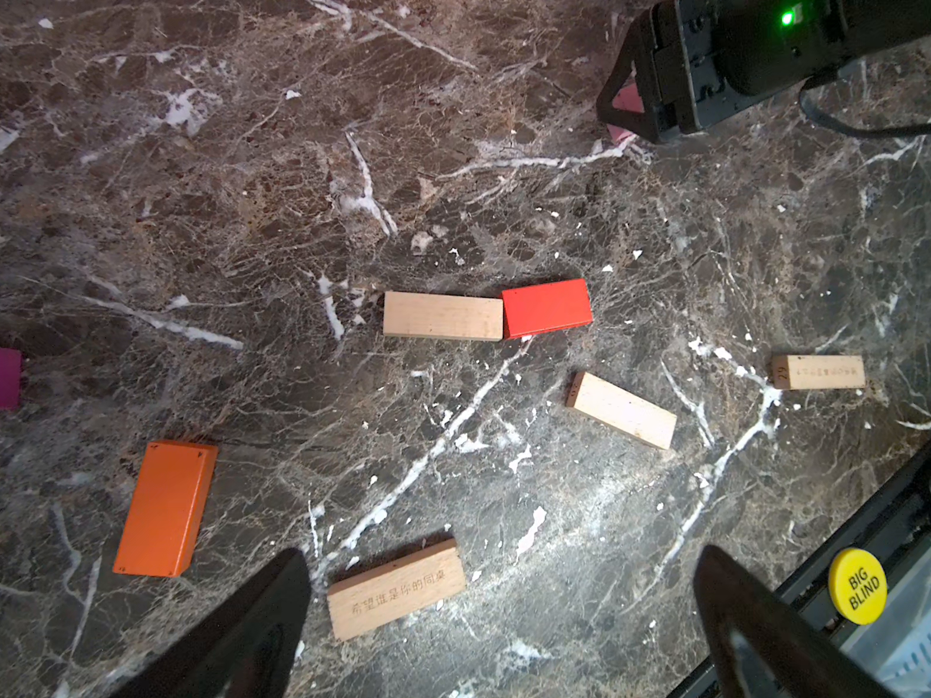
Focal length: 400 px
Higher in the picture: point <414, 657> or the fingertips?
The fingertips.

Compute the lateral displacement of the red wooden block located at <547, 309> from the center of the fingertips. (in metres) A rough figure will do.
Right 0.03 metres.

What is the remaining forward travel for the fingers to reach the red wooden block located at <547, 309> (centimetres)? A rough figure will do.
~18 centimetres.

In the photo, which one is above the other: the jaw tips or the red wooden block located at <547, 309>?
The red wooden block located at <547, 309>.

